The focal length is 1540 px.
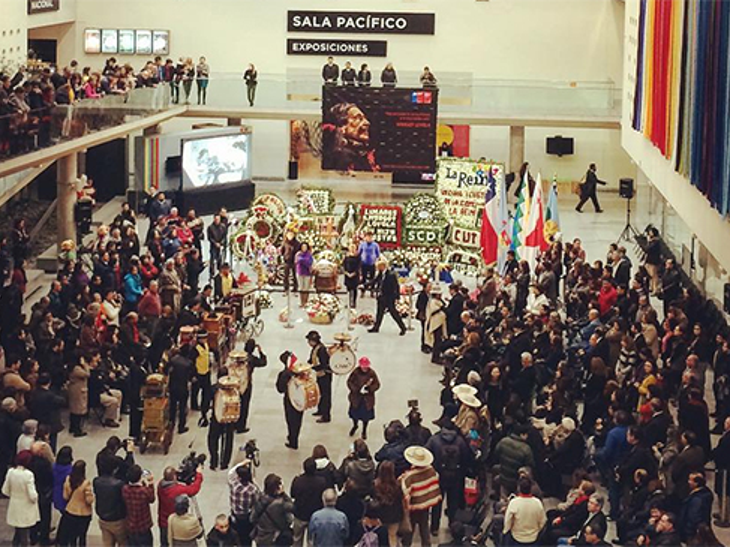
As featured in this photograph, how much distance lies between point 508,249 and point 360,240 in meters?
2.86

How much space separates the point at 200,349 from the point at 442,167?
1238cm

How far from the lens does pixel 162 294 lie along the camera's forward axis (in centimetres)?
2554

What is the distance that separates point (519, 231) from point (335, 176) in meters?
17.5

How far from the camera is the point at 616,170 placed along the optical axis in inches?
1774

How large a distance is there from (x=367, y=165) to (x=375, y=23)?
8.91 metres

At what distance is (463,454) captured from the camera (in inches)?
693

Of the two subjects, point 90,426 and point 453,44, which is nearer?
point 90,426

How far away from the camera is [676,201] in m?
27.1

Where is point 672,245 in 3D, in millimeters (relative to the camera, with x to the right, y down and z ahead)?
(6611, -613, 33318)

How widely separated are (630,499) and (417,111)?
2054cm

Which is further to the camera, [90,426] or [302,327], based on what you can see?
[302,327]

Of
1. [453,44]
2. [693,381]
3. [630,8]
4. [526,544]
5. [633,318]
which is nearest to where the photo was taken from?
[526,544]

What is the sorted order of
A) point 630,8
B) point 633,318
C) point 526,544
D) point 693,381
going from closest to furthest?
point 526,544 < point 693,381 < point 633,318 < point 630,8

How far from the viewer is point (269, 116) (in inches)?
1611

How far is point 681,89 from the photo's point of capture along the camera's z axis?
25479 millimetres

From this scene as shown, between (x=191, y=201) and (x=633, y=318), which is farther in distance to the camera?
(x=191, y=201)

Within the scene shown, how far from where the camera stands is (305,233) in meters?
31.1

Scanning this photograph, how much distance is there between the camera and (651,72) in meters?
29.5

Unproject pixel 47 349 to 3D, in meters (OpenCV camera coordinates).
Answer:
(-4.42, 1.06, 21.28)

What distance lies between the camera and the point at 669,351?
881 inches

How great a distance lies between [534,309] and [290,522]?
9.54 m

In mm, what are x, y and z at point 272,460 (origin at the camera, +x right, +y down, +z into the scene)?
(-1246, 2513, 20614)
